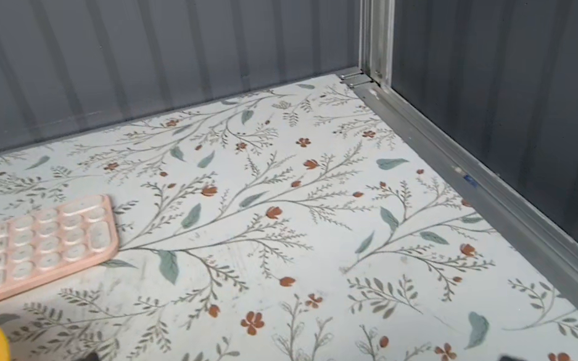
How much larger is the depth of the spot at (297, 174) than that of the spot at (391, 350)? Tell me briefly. Around 6 inches, I think.
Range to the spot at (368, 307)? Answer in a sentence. That's 12 inches.
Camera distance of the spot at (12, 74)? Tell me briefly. Close to 20 inches.
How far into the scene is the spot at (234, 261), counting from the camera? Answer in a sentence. The camera is 14 inches from the spot at (234, 261).
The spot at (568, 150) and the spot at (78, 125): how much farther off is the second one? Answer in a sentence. That's about 8 inches.
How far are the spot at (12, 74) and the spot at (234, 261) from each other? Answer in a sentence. My estimate is 15 inches.
